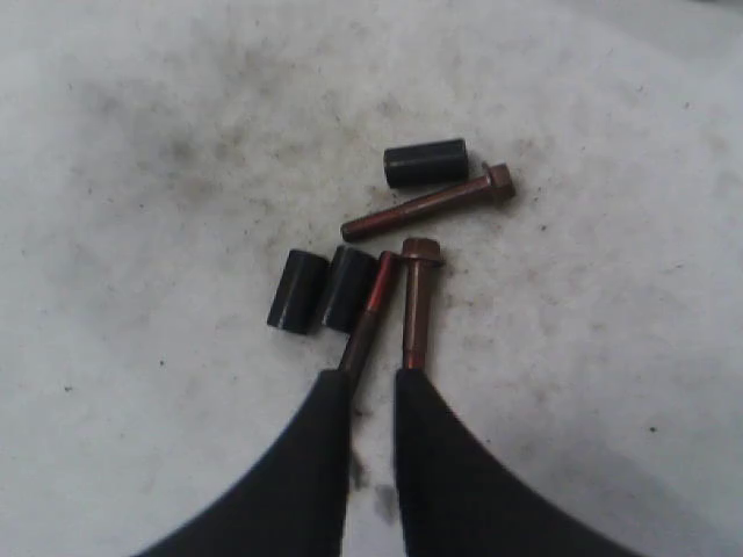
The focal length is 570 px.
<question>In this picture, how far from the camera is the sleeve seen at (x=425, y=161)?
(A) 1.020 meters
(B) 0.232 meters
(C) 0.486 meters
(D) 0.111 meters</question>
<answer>B</answer>
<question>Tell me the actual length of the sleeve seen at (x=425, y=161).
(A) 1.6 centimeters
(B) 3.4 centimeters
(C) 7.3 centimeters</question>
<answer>B</answer>
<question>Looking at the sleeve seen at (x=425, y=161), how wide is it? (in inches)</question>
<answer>0.7 inches</answer>
